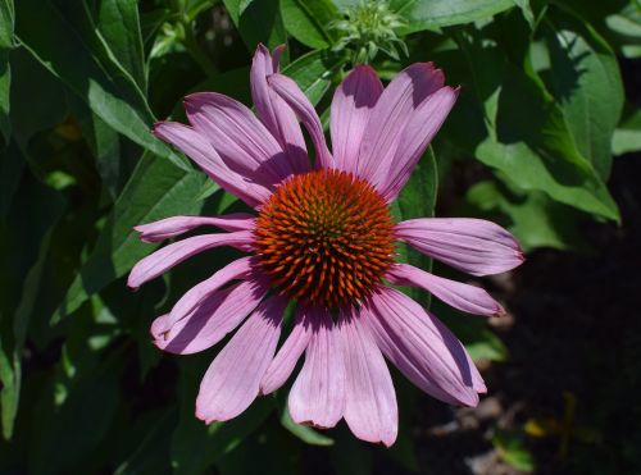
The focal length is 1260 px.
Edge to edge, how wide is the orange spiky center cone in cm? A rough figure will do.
3 cm.
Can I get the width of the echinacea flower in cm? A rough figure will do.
9 cm.
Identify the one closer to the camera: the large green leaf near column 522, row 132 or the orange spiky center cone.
The orange spiky center cone.
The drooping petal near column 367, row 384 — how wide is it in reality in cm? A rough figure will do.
1 cm.
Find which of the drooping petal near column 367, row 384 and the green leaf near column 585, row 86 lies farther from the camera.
The green leaf.
